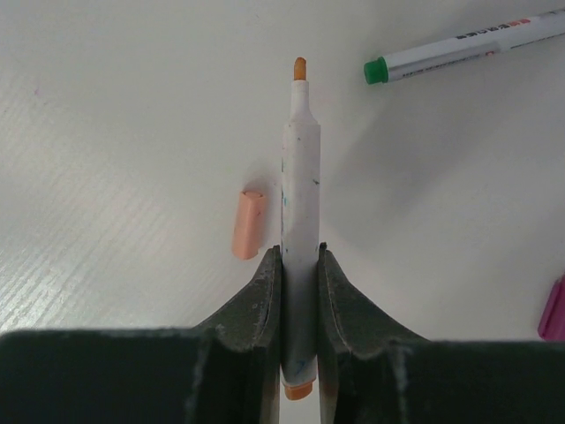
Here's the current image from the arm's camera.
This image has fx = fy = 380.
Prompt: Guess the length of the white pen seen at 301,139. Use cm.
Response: About 11.1 centimeters, I think.

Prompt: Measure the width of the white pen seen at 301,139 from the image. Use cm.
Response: That'd be about 1.1 centimeters.

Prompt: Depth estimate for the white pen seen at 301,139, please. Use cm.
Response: I'd estimate 11.8 centimeters.

